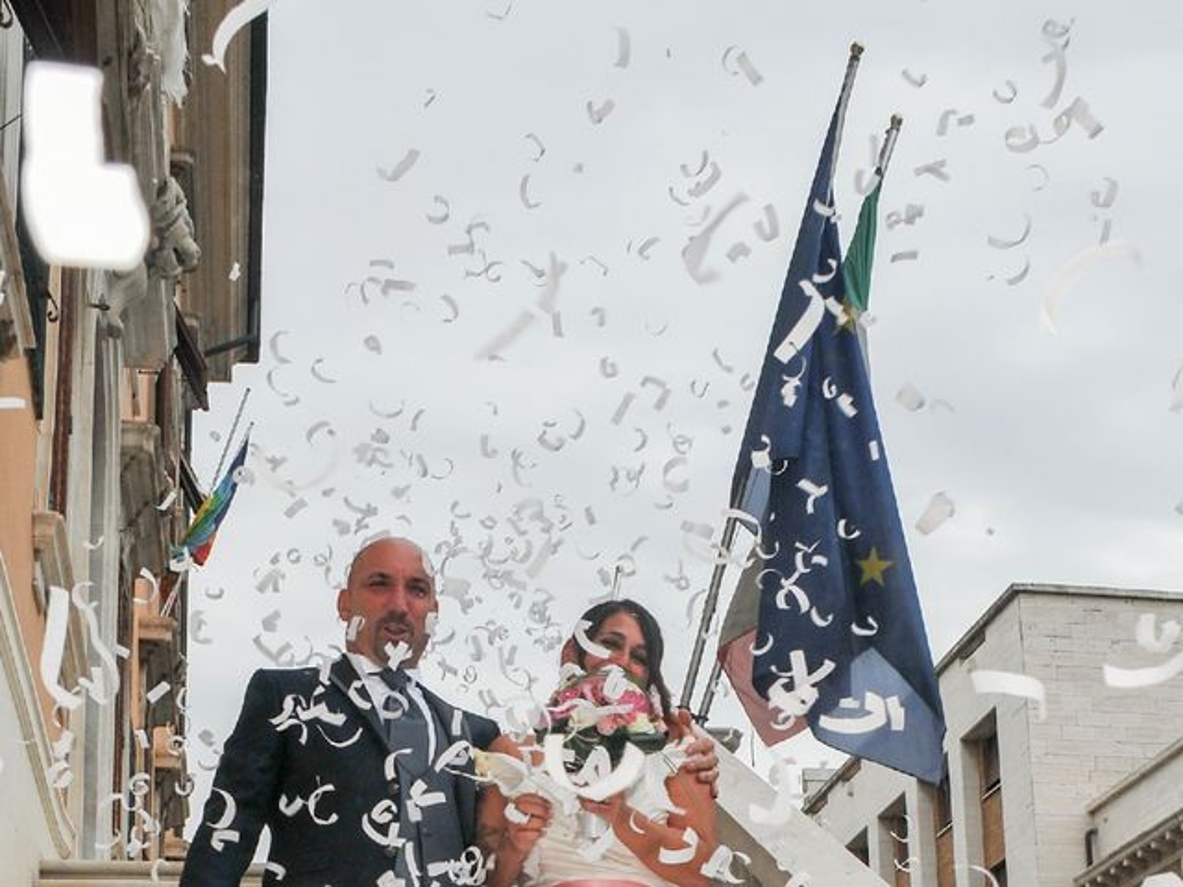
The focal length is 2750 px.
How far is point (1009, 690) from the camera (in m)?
8.55
